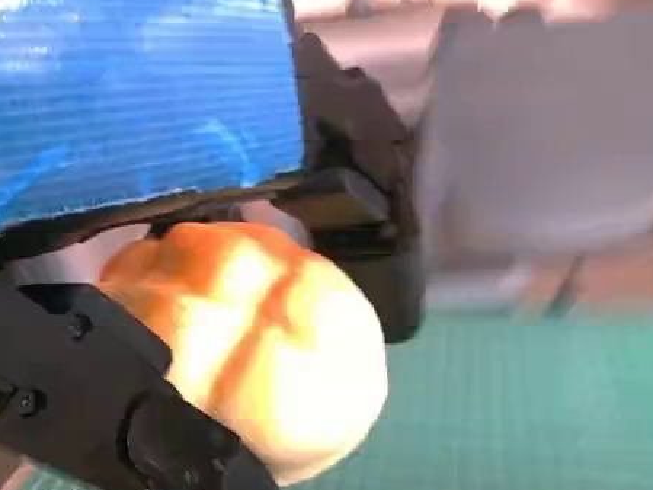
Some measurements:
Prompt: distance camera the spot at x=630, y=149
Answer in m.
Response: I'd say 0.779 m.

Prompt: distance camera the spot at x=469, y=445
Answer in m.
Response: I'd say 0.272 m.

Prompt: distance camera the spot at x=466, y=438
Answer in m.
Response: I'd say 0.277 m.

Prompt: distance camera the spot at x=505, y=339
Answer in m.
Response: I'd say 0.346 m.

